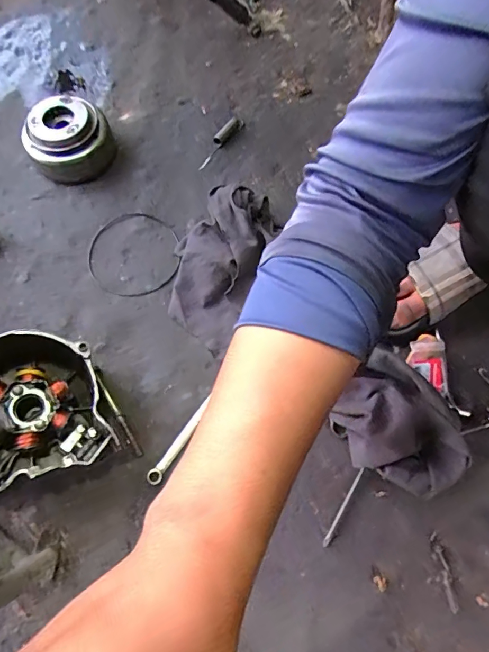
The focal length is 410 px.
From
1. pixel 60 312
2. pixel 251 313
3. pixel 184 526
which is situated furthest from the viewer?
pixel 60 312

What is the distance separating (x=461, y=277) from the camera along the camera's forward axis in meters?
0.459

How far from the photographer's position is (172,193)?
54.4cm

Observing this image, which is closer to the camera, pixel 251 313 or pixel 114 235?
pixel 251 313

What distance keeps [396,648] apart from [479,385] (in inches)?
11.35

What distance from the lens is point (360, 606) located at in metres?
0.406

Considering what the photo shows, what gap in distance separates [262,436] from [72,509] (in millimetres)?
322

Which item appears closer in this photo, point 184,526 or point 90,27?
point 184,526

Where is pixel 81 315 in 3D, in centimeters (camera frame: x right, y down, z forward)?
(-19.3, -1.2, 49.1)

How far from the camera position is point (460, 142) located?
0.218 meters

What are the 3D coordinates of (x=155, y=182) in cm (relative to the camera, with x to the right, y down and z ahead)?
(-11.7, -18.8, 54.4)

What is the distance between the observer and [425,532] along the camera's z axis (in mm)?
430

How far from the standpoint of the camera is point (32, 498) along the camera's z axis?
0.429m

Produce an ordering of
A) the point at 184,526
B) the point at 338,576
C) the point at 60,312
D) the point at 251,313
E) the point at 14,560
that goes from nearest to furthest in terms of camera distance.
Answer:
the point at 184,526 → the point at 251,313 → the point at 14,560 → the point at 338,576 → the point at 60,312

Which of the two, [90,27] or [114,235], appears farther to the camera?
[90,27]

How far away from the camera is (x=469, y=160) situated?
22.7 cm

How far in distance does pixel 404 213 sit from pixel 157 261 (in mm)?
338

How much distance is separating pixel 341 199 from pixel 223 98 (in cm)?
45.1

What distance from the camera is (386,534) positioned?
0.429 m

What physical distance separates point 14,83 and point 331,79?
47.6 cm

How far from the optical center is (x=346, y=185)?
0.798 feet

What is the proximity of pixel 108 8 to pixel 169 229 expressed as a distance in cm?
42.0

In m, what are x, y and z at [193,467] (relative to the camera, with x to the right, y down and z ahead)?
(-0.024, 0.067, 0.197)
